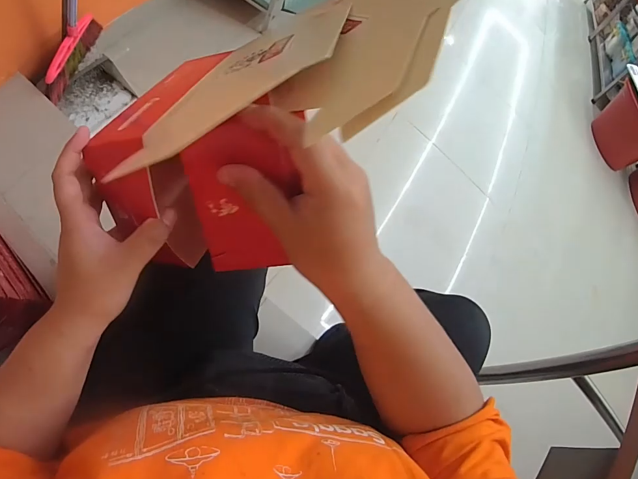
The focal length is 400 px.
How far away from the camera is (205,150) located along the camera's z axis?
223 millimetres

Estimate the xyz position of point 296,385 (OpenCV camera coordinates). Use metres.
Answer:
(-0.017, 0.149, 0.393)

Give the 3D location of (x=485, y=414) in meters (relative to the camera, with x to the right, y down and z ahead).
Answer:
(0.157, 0.154, 0.312)

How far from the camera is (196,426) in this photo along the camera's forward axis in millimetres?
234

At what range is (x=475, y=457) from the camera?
0.263m

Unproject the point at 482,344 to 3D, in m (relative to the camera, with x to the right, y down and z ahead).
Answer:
(0.236, 0.148, 0.518)

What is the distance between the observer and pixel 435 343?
29.0cm

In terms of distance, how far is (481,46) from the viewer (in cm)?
469.5

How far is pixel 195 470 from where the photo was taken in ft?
0.644

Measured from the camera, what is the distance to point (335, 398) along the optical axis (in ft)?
1.290

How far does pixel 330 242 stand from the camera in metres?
0.226

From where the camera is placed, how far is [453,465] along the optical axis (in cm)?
26.0
